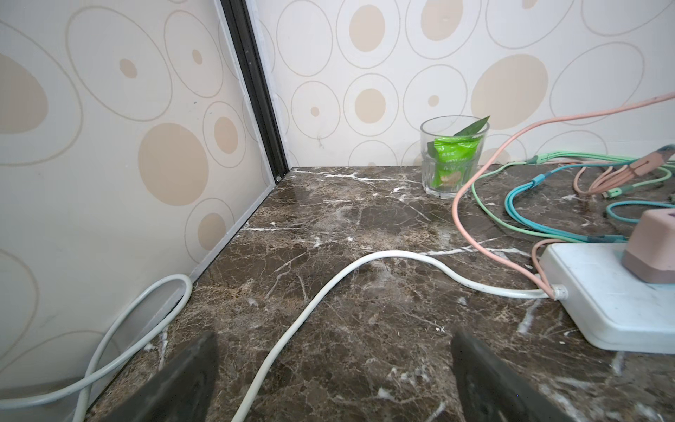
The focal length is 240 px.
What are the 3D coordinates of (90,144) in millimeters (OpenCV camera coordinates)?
(-248, -63, 238)

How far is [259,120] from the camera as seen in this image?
1.581ft

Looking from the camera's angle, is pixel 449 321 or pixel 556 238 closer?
pixel 449 321

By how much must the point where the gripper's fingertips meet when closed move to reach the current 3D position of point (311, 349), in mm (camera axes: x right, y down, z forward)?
(-20, 61, 107)

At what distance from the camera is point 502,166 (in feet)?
1.301

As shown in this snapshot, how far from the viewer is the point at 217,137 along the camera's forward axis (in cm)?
39.5

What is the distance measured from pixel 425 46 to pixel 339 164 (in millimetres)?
250

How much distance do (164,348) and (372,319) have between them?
7.73 inches

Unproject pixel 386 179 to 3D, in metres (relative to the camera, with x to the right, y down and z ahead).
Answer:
(0.089, -0.050, 0.411)

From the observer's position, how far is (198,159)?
363 millimetres

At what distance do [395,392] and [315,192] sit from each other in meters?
0.296

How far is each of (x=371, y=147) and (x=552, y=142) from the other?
30.8 cm

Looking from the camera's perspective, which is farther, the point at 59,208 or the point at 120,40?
the point at 120,40

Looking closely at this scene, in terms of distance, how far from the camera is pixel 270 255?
0.993 feet

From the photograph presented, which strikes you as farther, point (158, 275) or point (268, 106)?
point (268, 106)

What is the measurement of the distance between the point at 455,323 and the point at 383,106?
0.363 metres

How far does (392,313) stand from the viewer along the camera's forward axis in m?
0.218

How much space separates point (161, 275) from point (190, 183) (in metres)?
0.125

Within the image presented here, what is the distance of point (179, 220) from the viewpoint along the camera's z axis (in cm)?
33.5

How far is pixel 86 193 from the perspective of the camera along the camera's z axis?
23.6cm

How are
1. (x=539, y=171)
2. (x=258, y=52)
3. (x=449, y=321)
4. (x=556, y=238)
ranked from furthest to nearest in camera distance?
(x=258, y=52) > (x=539, y=171) > (x=556, y=238) > (x=449, y=321)

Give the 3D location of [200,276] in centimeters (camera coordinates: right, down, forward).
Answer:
(-16.5, 7.7, 29.1)

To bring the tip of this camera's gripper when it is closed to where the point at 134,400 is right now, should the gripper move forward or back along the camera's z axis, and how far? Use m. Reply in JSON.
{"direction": "back", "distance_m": 0.033}

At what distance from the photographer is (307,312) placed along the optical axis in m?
0.227

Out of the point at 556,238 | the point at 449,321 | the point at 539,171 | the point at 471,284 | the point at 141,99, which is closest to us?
the point at 449,321

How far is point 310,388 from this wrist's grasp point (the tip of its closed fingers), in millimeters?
115

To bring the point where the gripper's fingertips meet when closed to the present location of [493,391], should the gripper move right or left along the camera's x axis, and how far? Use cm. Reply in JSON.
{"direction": "right", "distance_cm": 4.7}
